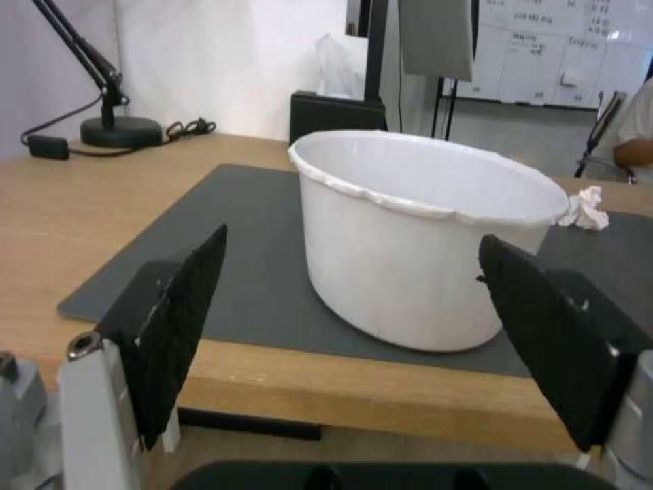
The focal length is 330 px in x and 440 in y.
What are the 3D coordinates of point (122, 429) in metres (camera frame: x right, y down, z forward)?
(-0.039, 0.027, 0.063)

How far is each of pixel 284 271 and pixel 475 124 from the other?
3035 mm

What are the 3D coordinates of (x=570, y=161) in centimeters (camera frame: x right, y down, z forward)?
(221.0, -56.0, 297.1)

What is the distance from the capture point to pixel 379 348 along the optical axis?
0.253 meters

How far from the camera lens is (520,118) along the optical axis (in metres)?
2.883

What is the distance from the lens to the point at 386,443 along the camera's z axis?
1.155 metres

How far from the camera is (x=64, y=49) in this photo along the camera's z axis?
75.3 centimetres

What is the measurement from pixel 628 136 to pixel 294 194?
2059 millimetres

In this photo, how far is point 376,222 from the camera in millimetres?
213

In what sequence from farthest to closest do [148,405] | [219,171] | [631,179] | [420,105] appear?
[420,105]
[631,179]
[219,171]
[148,405]

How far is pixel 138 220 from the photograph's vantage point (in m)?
0.391

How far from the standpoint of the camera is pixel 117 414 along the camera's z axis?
63 millimetres

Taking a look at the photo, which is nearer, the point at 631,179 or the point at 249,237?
the point at 249,237

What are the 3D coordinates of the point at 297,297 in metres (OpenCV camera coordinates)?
(-0.026, 0.035, 0.296)

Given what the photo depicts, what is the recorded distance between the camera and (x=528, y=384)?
0.775ft

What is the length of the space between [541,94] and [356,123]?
106.46 inches

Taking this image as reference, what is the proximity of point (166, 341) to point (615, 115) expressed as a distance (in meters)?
2.458

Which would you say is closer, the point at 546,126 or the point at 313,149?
the point at 313,149

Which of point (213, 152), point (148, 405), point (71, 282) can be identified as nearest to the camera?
point (148, 405)

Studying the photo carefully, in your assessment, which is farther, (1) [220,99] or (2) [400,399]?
(1) [220,99]

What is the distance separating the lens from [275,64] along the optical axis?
0.785 metres

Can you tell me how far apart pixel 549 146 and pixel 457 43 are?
1.866m

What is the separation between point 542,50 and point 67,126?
311.3 centimetres
